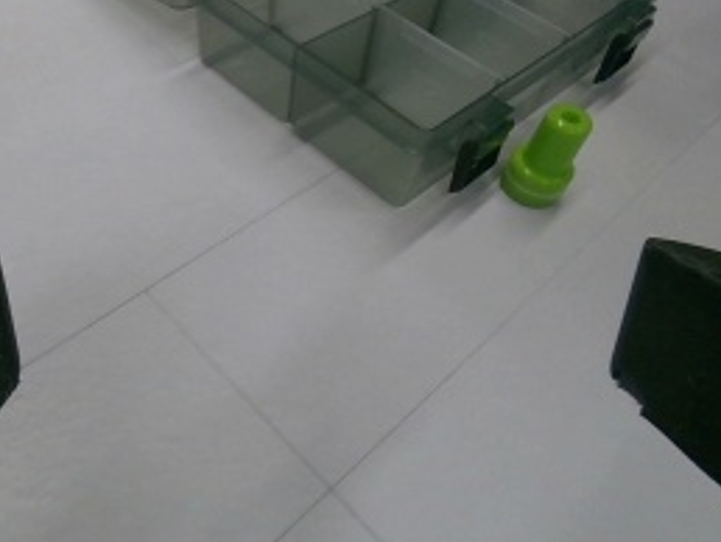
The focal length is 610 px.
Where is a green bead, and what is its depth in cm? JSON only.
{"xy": [537, 171], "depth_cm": 24.2}
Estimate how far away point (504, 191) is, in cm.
25.5
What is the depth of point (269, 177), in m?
0.250
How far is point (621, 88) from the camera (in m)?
0.303
